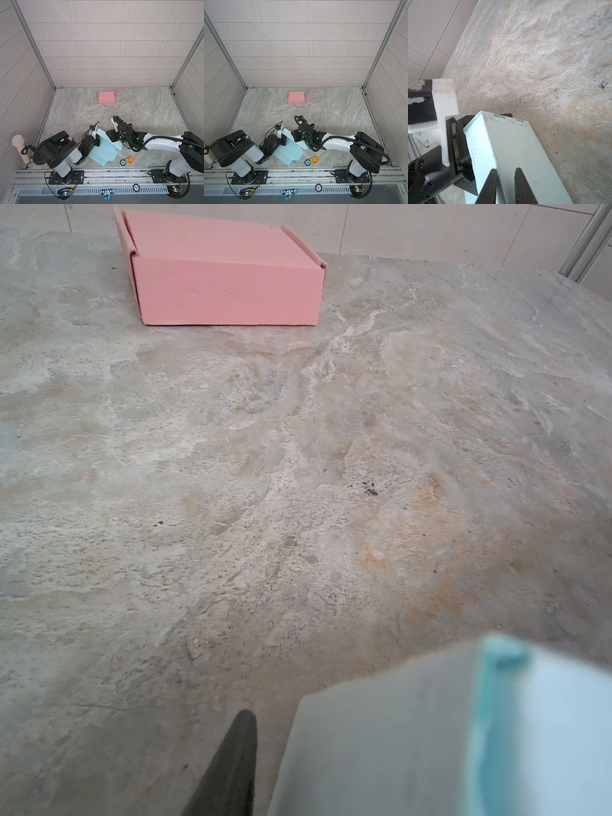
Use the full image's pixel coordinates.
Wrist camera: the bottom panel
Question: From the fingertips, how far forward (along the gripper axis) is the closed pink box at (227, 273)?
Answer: 25.3 cm ahead.

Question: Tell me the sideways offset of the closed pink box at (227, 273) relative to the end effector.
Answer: Maybe 4.5 cm to the left.

